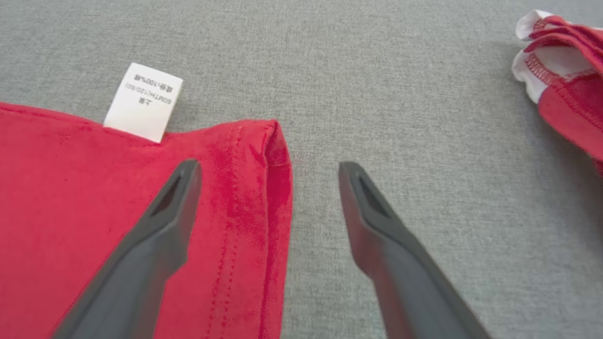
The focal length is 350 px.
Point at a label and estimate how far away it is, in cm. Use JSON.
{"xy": [143, 101], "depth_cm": 15.7}
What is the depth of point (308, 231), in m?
0.14
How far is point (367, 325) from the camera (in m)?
0.12
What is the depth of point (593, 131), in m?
0.14
